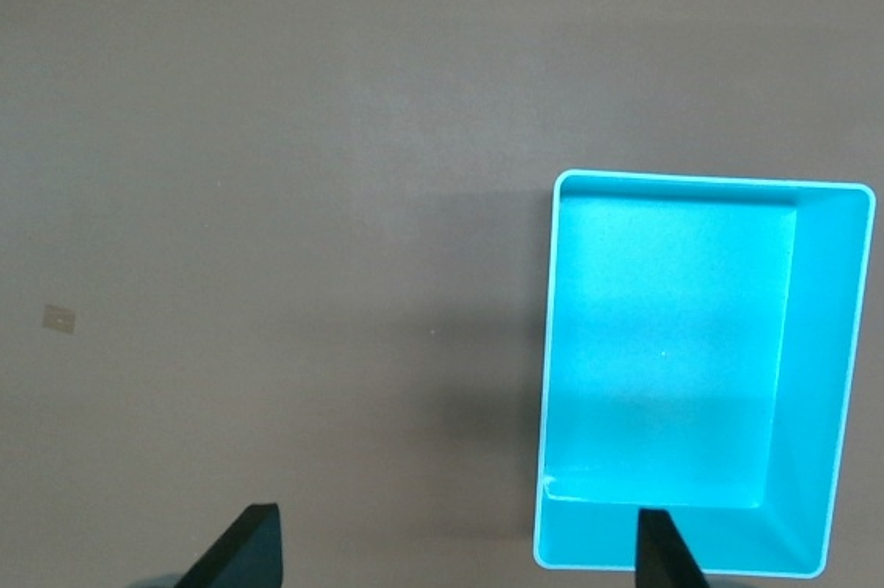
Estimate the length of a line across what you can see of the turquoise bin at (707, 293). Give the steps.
Physical size ≈ 25.2 cm
Edge pixels: (545, 366), (850, 384)
Apparent size = √((850 − 545)² + (384 − 366)²) = 306 px
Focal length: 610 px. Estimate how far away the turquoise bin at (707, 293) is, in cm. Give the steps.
Distance = focal length × physical size / apparent size = 610 × 25.2 / 306 = 50.2 cm
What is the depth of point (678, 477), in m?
0.580
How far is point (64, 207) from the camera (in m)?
0.548
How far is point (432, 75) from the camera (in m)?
0.529
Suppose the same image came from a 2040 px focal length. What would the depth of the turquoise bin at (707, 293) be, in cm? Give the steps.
Distance = focal length × physical size / apparent size = 2040 × 25.2 / 306 = 168.0 cm
